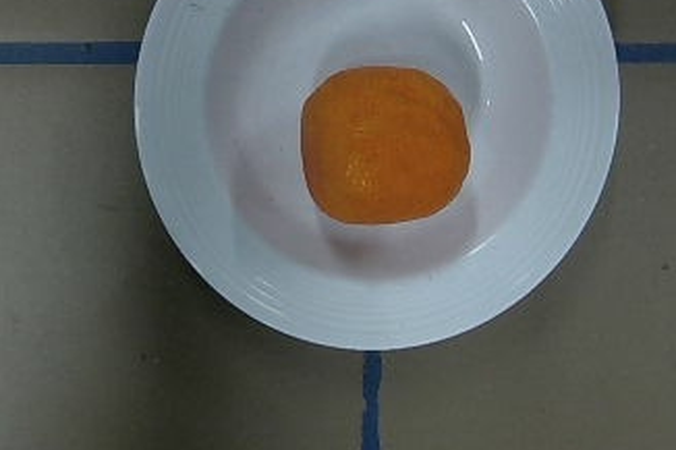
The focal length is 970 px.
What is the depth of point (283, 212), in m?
0.458
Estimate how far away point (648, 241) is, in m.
0.502
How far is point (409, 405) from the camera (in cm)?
49.9
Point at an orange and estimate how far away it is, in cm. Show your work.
Pixel: (384, 146)
Edge pixels: (301, 145), (469, 145)
Span in pixels = 469 - 301 = 168 px
Physical span ≈ 7.2 cm
Distance from the camera = focal length · physical span / span in pixels = 970 · 7.2 / 168 = 41.6 cm
